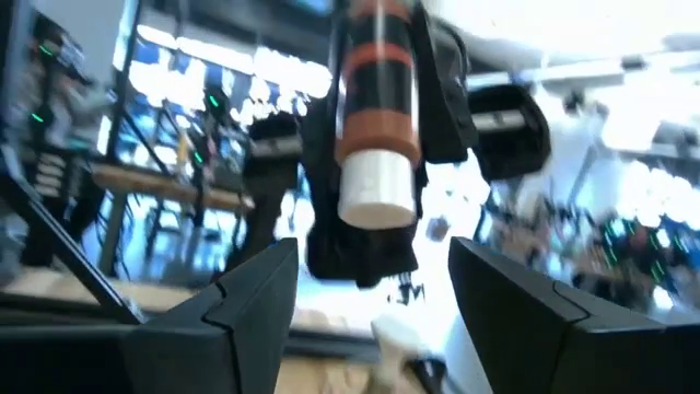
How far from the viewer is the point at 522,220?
3739mm

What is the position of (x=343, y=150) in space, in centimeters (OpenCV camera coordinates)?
(-0.2, -1.6, 13.5)

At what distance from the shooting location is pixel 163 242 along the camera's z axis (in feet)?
8.661

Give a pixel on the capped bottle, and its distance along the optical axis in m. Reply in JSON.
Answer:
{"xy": [376, 120], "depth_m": 0.129}

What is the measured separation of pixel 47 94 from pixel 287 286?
5.940ft

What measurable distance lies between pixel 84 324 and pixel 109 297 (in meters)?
0.064

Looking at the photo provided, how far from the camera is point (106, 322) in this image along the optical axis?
0.554 meters

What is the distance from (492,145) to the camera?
220 mm

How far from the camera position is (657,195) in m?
3.707

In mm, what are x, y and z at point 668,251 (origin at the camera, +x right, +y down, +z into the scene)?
(3040, 548, 3334)

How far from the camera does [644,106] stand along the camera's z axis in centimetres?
373.2

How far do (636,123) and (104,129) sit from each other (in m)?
4.740

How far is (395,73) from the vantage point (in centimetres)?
13.9

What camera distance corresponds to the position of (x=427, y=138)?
0.623ft

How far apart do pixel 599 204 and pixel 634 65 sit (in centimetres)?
156.6

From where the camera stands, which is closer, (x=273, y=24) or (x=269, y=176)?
(x=269, y=176)

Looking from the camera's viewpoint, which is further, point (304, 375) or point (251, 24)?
point (251, 24)

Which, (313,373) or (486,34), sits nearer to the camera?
(313,373)
